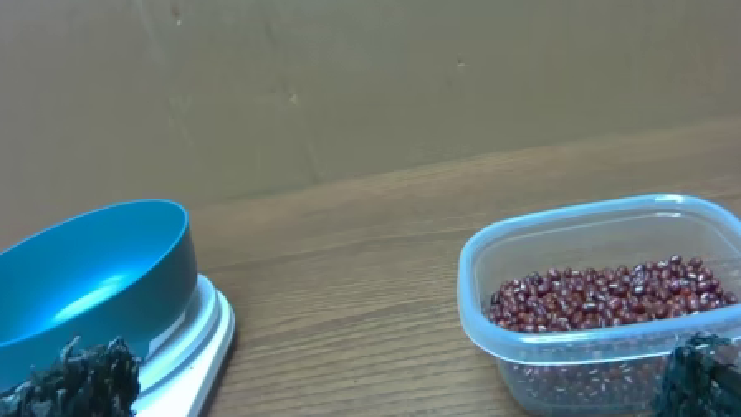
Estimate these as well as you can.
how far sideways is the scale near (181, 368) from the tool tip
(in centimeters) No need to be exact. 15 cm left.
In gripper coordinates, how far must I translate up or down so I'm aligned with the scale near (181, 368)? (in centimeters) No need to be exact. 19 cm down.
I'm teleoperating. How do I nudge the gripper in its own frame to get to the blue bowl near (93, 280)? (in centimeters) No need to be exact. 25 cm left, then 19 cm down, then 29 cm forward.
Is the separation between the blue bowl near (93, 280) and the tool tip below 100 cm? Yep.
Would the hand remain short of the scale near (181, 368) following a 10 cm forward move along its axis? Yep.
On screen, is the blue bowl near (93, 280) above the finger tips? Yep.
